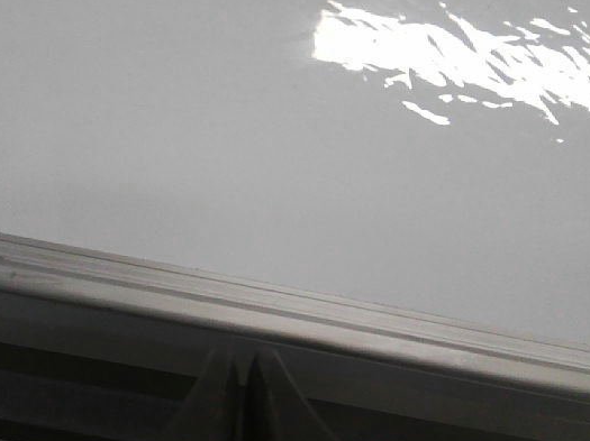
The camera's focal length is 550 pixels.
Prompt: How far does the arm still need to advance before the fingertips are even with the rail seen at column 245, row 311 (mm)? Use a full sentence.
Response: Along the tool axis, the rail seen at column 245, row 311 sits beyond the tool tip by 75 millimetres.

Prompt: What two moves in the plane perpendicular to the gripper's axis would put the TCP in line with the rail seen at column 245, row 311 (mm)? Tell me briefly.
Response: Move 1 millimetre right and 23 millimetres down.

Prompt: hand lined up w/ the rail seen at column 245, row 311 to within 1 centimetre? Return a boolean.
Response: False

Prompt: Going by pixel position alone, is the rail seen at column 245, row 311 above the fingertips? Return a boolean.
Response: True.

